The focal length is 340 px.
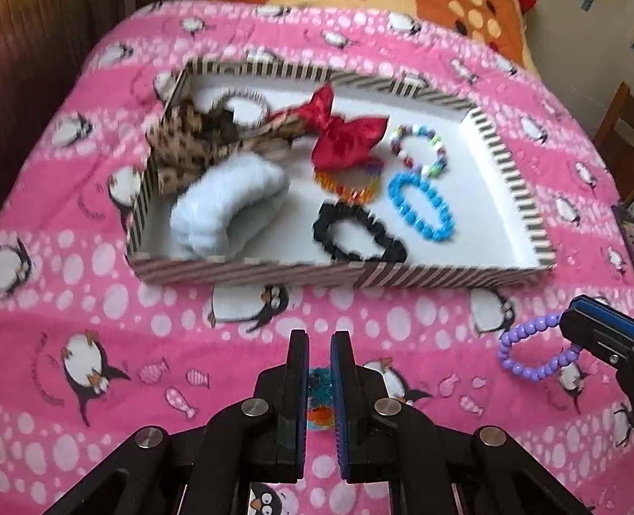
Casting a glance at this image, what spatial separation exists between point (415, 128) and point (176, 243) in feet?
0.863

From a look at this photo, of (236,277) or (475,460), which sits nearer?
(475,460)

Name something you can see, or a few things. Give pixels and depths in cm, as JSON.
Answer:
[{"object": "striped tray", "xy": [509, 168], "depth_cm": 30.4}]

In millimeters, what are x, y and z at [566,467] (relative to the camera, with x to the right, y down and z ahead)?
(214, 178, 191)

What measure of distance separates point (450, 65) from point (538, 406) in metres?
0.444

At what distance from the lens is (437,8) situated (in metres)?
0.434

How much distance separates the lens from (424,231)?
0.267 meters

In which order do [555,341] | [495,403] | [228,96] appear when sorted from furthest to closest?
[228,96] > [555,341] > [495,403]

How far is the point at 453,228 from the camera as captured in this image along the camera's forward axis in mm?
283

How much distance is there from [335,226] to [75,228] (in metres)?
0.200

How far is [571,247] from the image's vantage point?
0.321 meters

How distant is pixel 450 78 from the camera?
0.398 metres

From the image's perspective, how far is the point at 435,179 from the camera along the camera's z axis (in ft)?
1.017

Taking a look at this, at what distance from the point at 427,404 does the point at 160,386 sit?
0.559 ft

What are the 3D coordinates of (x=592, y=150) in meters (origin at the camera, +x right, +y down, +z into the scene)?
(0.488, -0.191, 0.435)

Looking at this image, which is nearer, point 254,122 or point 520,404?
point 520,404

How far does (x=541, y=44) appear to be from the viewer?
624 millimetres

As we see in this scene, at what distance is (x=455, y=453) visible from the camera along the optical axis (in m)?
0.065
